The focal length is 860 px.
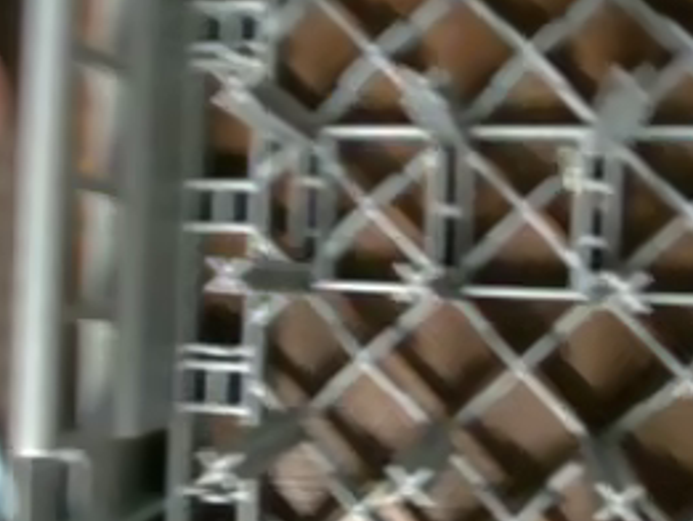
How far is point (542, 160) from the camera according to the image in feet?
0.99

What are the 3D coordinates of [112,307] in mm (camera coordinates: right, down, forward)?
(-75, 15, 276)

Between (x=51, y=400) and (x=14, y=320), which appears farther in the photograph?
(x=14, y=320)

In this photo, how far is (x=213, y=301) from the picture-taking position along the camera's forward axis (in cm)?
33.0

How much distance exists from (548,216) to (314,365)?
0.10 meters

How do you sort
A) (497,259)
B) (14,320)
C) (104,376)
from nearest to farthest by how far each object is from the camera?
1. (104,376)
2. (497,259)
3. (14,320)

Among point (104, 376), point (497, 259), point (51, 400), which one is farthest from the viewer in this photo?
point (497, 259)

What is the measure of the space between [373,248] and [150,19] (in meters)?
0.11

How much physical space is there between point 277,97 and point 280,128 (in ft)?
0.08

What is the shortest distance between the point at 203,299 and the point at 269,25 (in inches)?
4.15

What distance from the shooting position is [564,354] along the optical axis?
302 mm

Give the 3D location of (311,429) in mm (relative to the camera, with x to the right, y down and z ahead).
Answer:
(-13, 63, 321)

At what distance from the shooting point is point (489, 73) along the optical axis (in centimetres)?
31.1

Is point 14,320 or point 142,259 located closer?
point 142,259

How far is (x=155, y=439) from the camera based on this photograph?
12.35 inches

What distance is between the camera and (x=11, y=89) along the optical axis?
1.173ft

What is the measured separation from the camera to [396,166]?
1.032 ft

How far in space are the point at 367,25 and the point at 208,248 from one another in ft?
0.34

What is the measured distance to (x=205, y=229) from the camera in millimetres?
324

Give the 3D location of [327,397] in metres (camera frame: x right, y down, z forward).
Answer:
(-0.007, 0.050, 0.316)

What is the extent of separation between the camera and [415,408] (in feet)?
1.01

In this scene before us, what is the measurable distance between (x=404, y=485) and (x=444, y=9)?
169 mm
